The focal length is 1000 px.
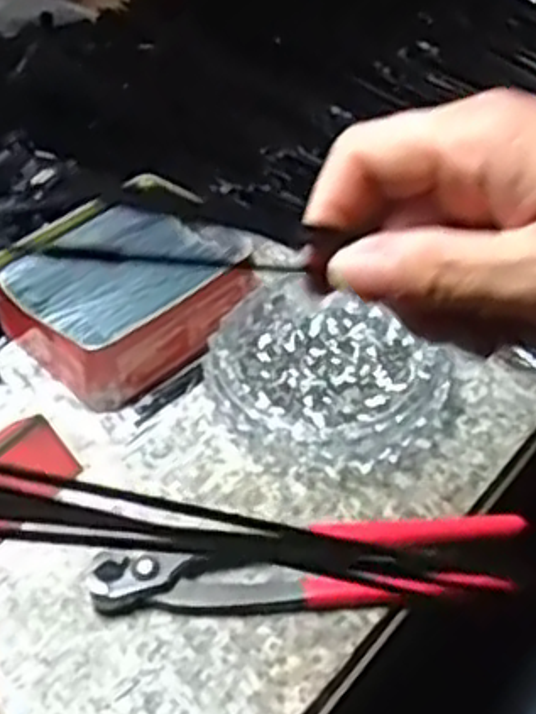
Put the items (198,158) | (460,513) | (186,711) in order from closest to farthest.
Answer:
(186,711) < (460,513) < (198,158)

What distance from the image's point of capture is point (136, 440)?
1.747 ft

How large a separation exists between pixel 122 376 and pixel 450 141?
1.055ft

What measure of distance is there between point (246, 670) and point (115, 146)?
0.393 metres

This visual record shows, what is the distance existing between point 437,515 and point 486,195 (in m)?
0.279

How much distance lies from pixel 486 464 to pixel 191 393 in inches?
6.31

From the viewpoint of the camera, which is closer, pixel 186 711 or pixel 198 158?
pixel 186 711

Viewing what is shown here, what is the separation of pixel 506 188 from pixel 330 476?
0.954 ft

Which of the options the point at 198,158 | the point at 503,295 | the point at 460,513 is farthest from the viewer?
the point at 198,158

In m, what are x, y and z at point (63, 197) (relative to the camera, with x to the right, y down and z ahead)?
(-0.129, -0.101, 0.635)

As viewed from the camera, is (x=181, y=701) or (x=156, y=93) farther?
(x=156, y=93)

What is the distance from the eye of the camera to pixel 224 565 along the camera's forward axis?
480mm

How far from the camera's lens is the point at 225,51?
746mm

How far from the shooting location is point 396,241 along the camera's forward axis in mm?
256

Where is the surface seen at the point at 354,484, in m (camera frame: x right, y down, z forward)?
(0.044, 0.064, 0.513)

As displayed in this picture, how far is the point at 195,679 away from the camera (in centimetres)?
44.3

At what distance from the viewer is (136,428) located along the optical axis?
1.763ft

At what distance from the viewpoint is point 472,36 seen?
2.362 ft

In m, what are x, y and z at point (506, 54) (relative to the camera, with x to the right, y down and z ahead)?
(0.176, -0.222, 0.715)

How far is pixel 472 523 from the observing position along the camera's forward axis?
19.06 inches

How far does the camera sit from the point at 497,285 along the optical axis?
24.3 centimetres

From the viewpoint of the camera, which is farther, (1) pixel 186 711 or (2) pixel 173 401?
(2) pixel 173 401

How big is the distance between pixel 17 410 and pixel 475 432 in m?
0.243
